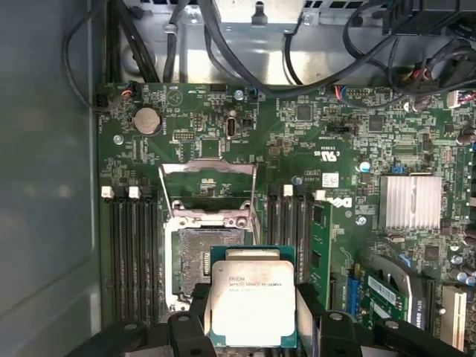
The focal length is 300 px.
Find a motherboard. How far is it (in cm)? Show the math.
Location: (366, 190)
Opposite edges: (100, 203), (470, 226)
Size in the image = √((470 − 100)² + (226 − 203)²) = 371 px
True size ≈ 30.4 cm
Distance = focal length × true size ÷ size in the image = 300 × 30.4 ÷ 371 = 24.6 cm
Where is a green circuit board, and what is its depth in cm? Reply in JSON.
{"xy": [309, 141], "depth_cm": 23.5}
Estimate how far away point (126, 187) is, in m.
0.22
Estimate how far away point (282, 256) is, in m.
0.17
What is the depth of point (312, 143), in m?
0.24
